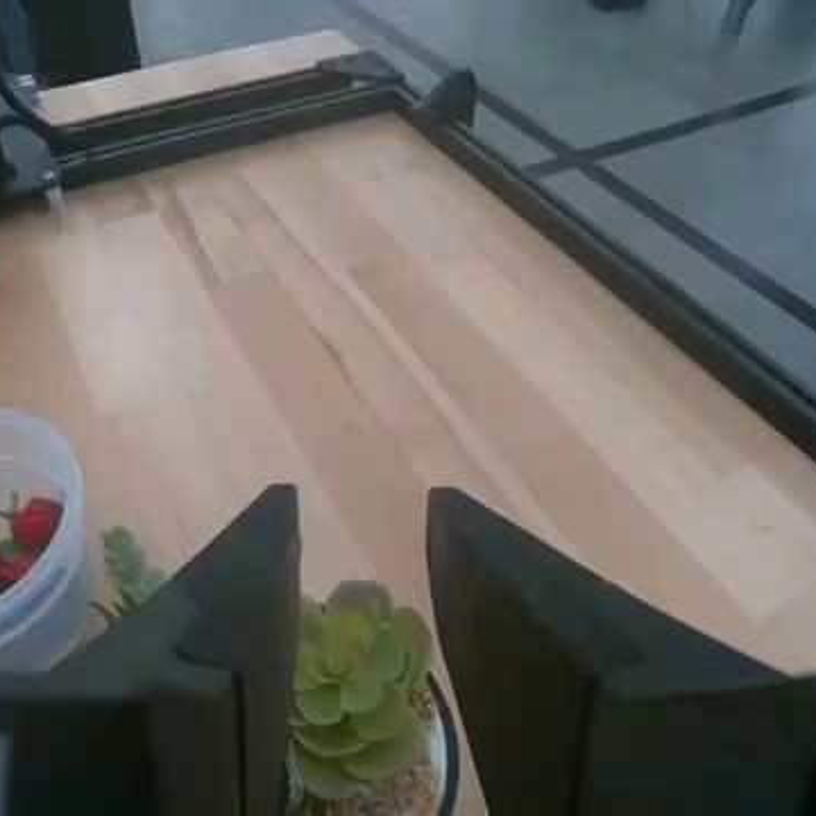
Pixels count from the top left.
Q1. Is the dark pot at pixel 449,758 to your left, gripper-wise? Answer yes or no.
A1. no

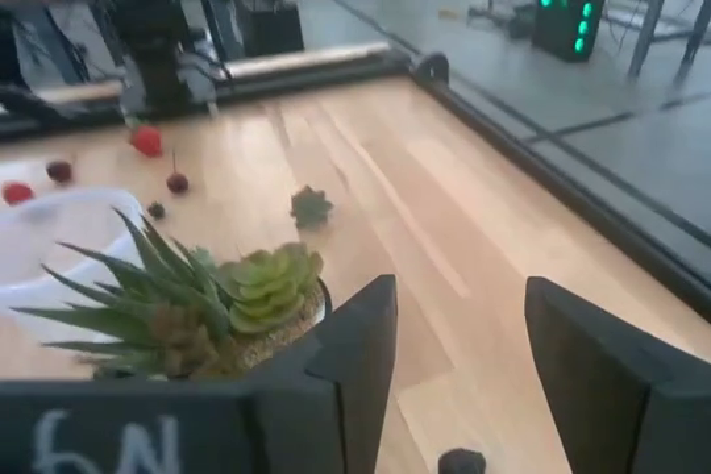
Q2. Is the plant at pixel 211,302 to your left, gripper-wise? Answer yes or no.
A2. yes

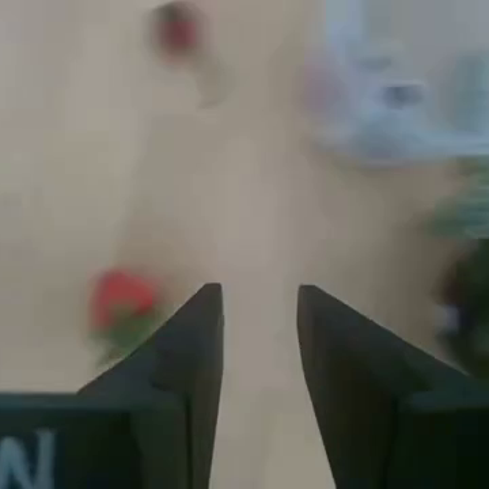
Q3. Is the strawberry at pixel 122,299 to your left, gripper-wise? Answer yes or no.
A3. yes

